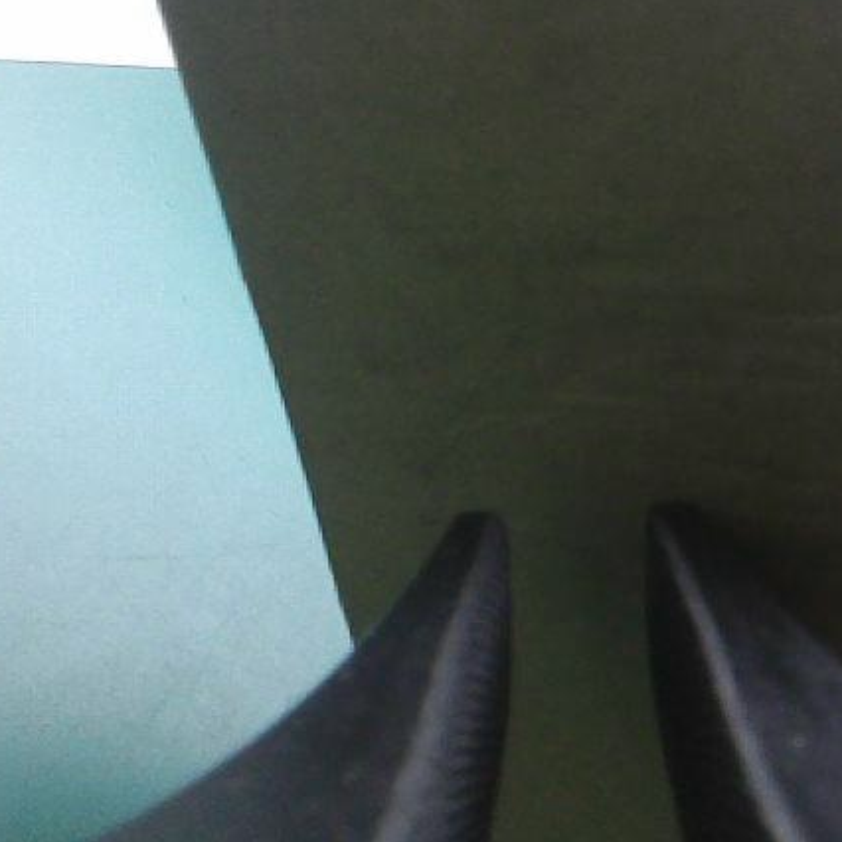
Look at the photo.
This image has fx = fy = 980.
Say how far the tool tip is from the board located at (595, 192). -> Approx. 0.048 m
